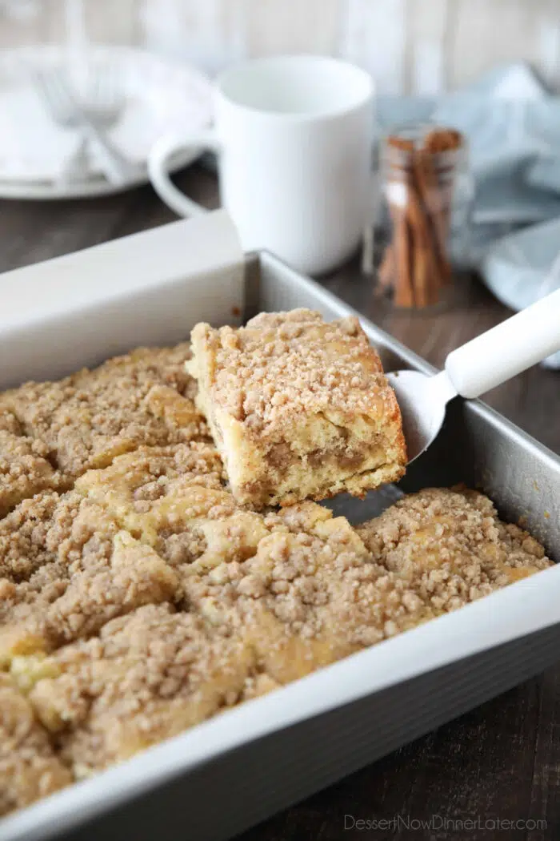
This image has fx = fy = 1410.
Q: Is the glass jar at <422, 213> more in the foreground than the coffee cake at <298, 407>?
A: No
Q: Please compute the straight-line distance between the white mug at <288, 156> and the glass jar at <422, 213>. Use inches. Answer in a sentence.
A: Between the white mug at <288, 156> and the glass jar at <422, 213>, the distance is 2.7 inches.
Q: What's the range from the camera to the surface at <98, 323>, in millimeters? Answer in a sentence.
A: Relative to the camera, the surface at <98, 323> sits at a depth of 562 millimeters.
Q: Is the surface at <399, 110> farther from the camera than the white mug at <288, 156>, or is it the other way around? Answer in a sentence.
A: From the camera's viewpoint, the farther of the surface at <399, 110> and the white mug at <288, 156> is the surface at <399, 110>.
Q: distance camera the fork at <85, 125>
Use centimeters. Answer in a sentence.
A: Along the camera's viewing axis, the fork at <85, 125> is 72.7 centimeters out.
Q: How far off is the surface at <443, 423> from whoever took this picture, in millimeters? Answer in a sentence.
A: Looking through the camera, the surface at <443, 423> is about 534 millimeters away.
